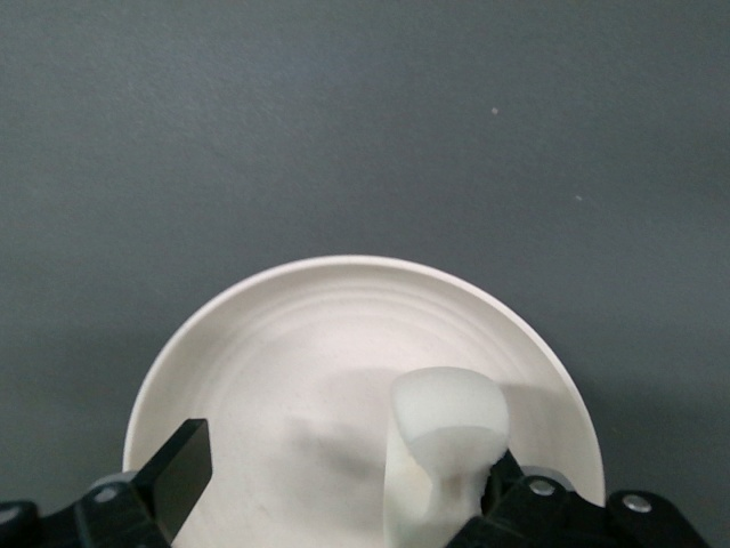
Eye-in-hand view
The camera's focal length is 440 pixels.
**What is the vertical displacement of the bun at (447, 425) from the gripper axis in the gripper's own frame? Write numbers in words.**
two centimetres up

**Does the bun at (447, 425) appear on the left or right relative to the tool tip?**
right

